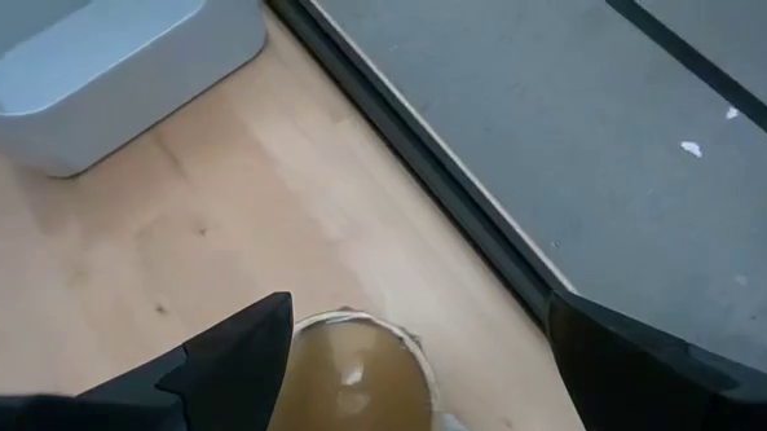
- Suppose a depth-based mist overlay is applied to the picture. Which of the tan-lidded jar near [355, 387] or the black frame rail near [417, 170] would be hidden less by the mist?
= the tan-lidded jar
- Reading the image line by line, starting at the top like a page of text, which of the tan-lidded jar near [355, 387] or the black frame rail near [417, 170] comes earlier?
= the black frame rail
